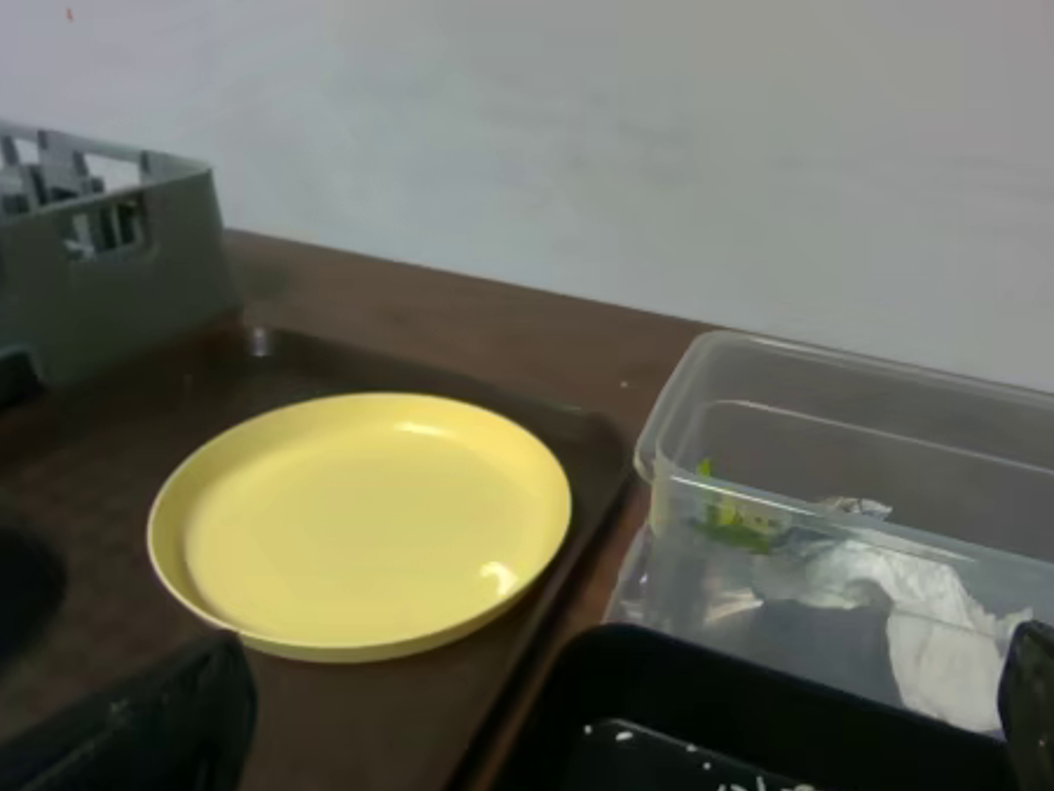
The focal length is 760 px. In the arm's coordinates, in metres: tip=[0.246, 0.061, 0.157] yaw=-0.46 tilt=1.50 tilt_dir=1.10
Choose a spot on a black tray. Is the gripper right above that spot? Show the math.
Black tray: pixel (729, 724)
Where the gripper would land: below the image
Gap right in the image ≈ 0.052 m
Gap up in the image ≈ 0.117 m
Image right, in the arm's axes = (cos(yaw), sin(yaw)) = (cos(-0.46), sin(-0.46)) = (0.896, -0.444)
Image up, in the arm's axes = (-sin(yaw), cos(yaw)) = (0.444, 0.896)
Move = gap right × image right + gap up × image up = 0.052 × (0.896, -0.444) + 0.117 × (0.444, 0.896) = (0.099, 0.082) m
Goal = tip + move = (0.246, 0.061) + (0.099, 0.082) = (0.345, 0.143) m
Distance to move = √(0.099² + 0.082²) = 0.129 m
Lined up (within 0.02 m)? 0.129 ≥ 0.02, so no
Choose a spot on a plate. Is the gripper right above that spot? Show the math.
Plate: pixel (361, 523)
Where the gripper would land: below the image
Gap right in the image ≈ -0.110 m
Gap up in the image ≈ 0.226 m
Image right, in the arm's axes = (cos(yaw), sin(yaw)) = (cos(-0.46), sin(-0.46)) = (0.896, -0.444)
Image up, in the arm's axes = (-sin(yaw), cos(yaw)) = (0.444, 0.896)
Move = gap right × image right + gap up × image up = -0.110 × (0.896, -0.444) + 0.226 × (0.444, 0.896) = (0.002, 0.251) m
Goal = tip + move = (0.246, 0.061) + (0.002, 0.251) = (0.248, 0.312) m
Distance to move = √(0.002² + 0.251²) = 0.251 m
Lined up (within 0.02 m)? 0.251 ≥ 0.02, so no
